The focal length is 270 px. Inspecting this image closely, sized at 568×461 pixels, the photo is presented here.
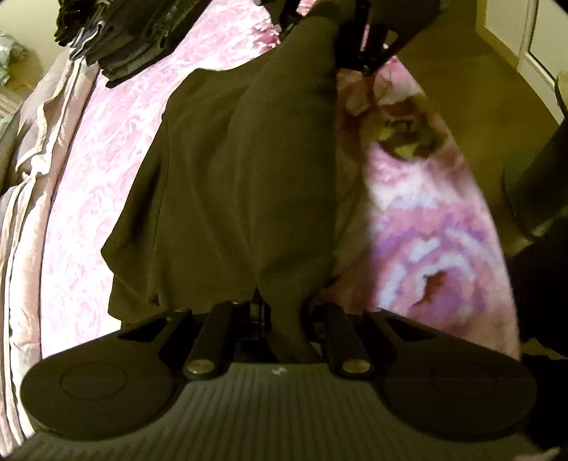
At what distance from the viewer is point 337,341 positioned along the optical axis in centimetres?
7.1

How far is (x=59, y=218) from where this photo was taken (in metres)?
0.431

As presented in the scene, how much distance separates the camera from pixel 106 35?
36.3cm

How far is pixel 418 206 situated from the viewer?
17.5cm

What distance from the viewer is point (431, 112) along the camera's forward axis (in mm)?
190

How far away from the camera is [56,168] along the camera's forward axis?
0.490 metres

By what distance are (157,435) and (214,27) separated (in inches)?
23.04

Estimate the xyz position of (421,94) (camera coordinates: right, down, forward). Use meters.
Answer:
(0.131, -0.123, 0.198)

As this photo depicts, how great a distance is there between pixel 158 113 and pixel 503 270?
46.3 centimetres

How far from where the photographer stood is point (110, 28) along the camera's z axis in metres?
0.352

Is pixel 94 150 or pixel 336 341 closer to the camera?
pixel 336 341

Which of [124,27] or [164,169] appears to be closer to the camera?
[164,169]

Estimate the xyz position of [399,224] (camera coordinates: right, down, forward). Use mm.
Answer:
(86, -3, 177)

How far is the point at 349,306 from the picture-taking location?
0.174 meters

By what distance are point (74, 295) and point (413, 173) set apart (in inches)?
19.04

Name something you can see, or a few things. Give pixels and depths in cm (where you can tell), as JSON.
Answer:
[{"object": "dark olive-brown garment", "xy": [245, 184]}, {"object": "rumpled beige sheet", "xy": [32, 149]}, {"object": "pink floral bedspread", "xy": [106, 149], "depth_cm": 41.4}, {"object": "bare floor", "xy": [479, 82]}]

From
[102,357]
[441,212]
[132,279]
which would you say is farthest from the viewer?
[132,279]

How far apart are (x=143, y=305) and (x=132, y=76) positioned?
56.6cm
